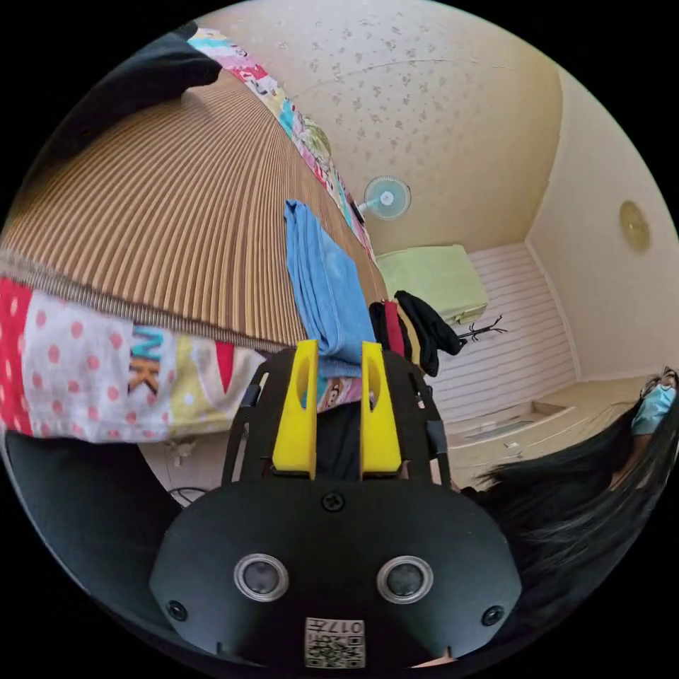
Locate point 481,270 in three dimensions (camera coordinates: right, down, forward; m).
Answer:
(1.990, -1.110, 2.352)

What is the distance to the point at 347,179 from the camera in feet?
4.32

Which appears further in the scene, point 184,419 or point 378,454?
point 184,419

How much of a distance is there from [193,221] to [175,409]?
0.18m

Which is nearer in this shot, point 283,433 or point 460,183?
point 283,433

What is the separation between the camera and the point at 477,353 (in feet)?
7.59

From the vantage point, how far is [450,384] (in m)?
2.41

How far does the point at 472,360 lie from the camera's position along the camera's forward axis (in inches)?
91.89

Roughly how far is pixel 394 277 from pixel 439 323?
1.69 meters

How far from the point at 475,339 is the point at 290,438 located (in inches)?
110.53

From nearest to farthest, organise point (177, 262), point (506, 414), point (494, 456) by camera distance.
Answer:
point (177, 262) < point (494, 456) < point (506, 414)

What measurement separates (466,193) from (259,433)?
247.2cm

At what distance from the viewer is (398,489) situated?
49 mm

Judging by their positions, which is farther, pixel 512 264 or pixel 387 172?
pixel 512 264

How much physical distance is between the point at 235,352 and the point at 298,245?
0.22 meters

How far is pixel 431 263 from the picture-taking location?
2215 millimetres

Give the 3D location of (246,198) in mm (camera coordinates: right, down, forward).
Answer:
(-138, -212, 218)

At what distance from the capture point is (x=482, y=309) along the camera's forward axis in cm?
210.6

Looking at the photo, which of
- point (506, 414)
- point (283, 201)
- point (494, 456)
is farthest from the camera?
point (506, 414)

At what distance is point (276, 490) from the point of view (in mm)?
48

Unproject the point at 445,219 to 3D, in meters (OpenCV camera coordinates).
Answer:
(1.156, -1.450, 1.819)

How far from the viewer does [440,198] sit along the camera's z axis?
153.8cm

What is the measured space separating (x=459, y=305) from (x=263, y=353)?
2.40 meters
